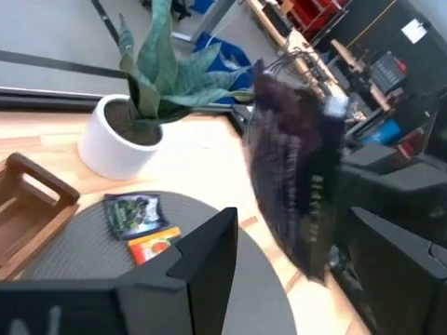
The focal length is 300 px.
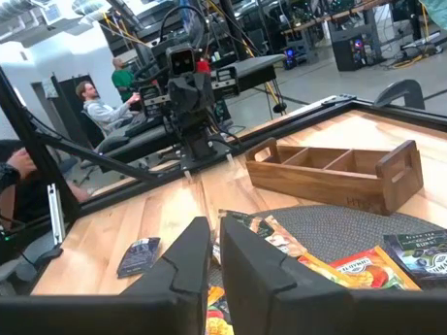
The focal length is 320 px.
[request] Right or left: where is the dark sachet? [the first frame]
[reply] right
